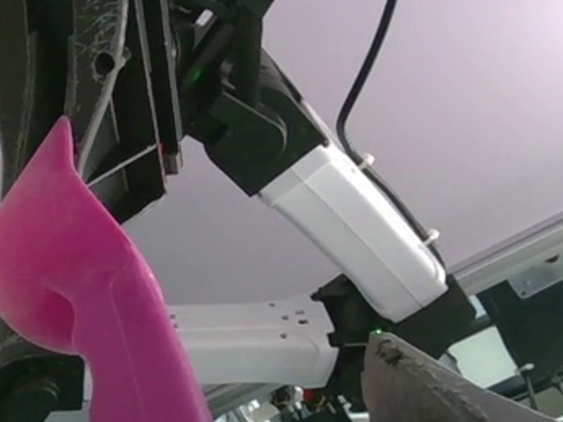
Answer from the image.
Q: Guess how far the spot at pixel 428,61 is from the lens. (Unit: cm)
A: 77.9
Q: Would the spot at pixel 198,118 be farther from the viewpoint than the spot at pixel 545,168? (yes/no)
A: No
Q: farther from camera: the spot at pixel 278,75 or the spot at pixel 518,181?
A: spot at pixel 518,181
Q: What distance is there between the spot at pixel 545,168 and the spot at pixel 198,118 in cm?
A: 55.1
Q: How far away from the viewer does the spot at pixel 464,129 sit in cm?
A: 80.8
Q: From the camera, how far is the spot at pixel 513,127 in cm?
A: 81.1
Q: How far is the spot at pixel 513,127 located from the spot at pixel 464,129 in cm?
A: 5.2
Q: What is the direct line distance between the spot at pixel 518,181 and the spot at pixel 278,75 in cm?
A: 48.8
